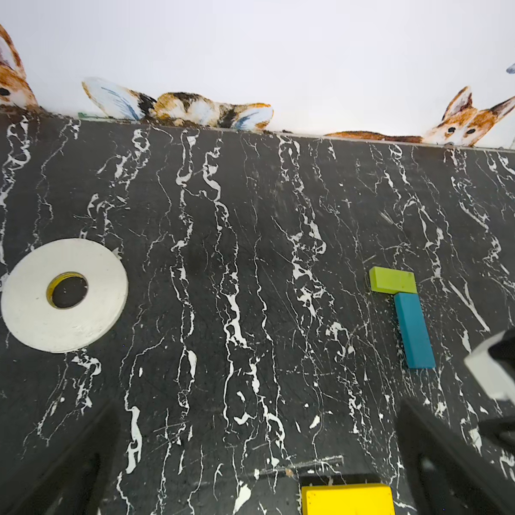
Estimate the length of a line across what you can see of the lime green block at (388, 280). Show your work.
True size ~ 6.5 cm
Endpoints: (370, 278), (415, 285)
Size in the image = sqrt((415 - 370)**2 + (285 - 278)**2) = 46 px
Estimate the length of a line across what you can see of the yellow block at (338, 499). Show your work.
True size ~ 9.1 cm
Endpoints: (301, 499), (392, 499)
Size in the image = 392 - 301 = 91 px
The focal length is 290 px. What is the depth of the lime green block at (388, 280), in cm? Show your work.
Depth = focal length * true size / size in the image = 290 * 6.5 / 46 = 41.0 cm
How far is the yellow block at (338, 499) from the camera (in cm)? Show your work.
Depth = focal length * true size / size in the image = 290 * 9.1 / 91 = 29.0 cm
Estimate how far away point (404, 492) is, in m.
0.302
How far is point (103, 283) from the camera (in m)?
0.328
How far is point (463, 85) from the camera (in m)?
0.482
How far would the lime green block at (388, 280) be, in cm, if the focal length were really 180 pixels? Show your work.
Depth = focal length * true size / size in the image = 180 * 6.5 / 46 = 25.4 cm
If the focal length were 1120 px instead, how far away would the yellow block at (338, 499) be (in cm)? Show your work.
Depth = focal length * true size / size in the image = 1120 * 9.1 / 91 = 112.0 cm
